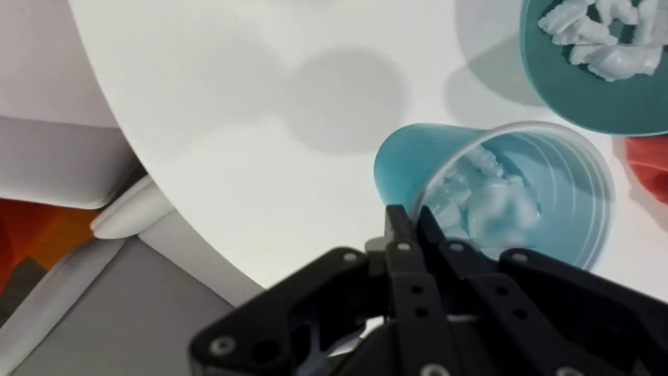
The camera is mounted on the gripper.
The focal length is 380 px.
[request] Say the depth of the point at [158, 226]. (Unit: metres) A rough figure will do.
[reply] 0.90 metres
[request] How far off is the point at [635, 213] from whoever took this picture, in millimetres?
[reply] 375 millimetres
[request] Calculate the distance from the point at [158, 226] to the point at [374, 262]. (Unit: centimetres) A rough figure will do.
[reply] 89 centimetres
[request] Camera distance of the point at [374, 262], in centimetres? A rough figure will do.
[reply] 13 centimetres
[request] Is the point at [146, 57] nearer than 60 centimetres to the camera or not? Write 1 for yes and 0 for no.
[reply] 1
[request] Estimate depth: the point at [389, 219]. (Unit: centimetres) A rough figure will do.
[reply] 16 centimetres
